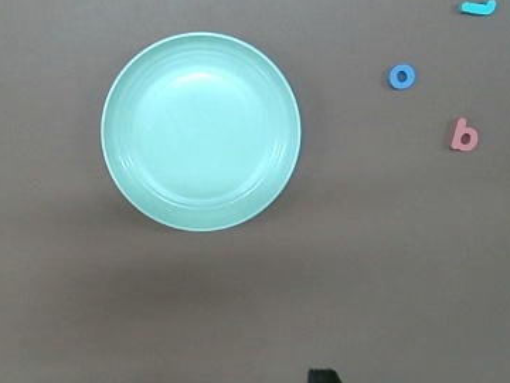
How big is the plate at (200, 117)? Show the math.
Physical size ≈ 19.7 cm
Edges: (101, 131), (299, 131)
Size in pixels = 299 - 101 = 198 px
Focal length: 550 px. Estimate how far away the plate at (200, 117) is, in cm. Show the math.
Depth = focal length * physical size / size in pixels = 550 * 19.7 / 198 = 54.7 cm
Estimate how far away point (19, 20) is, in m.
0.551
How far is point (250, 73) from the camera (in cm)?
54.7
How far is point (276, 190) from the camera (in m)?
0.552
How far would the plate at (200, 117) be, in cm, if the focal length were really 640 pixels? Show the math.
Depth = focal length * physical size / size in pixels = 640 * 19.7 / 198 = 63.7 cm
